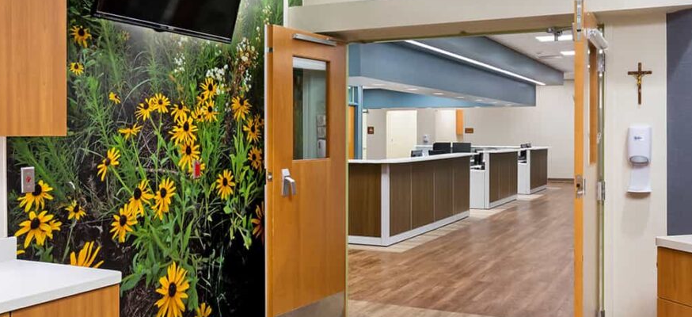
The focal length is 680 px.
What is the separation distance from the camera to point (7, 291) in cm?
218

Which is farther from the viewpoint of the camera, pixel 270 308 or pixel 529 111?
pixel 529 111

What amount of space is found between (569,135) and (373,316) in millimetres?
14774

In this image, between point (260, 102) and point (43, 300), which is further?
point (260, 102)

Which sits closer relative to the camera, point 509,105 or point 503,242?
point 503,242

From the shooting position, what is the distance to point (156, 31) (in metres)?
3.39

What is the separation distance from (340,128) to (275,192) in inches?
34.6

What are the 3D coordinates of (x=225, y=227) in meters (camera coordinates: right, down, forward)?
(-0.72, 0.41, 4.03)

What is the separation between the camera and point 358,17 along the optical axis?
4383 millimetres

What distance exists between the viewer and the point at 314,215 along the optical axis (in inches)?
171

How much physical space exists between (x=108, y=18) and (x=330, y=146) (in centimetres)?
193

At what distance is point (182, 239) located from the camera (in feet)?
12.1

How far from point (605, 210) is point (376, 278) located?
2.75 m

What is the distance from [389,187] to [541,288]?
254 cm

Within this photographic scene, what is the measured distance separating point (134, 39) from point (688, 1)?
2.86 meters

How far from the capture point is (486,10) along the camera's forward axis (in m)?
4.06

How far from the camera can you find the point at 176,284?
363 cm

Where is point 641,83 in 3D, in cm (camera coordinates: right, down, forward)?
(168, -42, 396)

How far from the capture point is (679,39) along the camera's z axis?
384cm

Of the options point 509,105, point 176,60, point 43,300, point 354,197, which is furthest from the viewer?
point 509,105

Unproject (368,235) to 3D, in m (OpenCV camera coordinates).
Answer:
(0.27, 0.94, 8.29)

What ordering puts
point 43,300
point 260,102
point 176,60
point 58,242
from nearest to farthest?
point 43,300 → point 58,242 → point 176,60 → point 260,102

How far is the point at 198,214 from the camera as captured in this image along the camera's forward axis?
3.80 metres
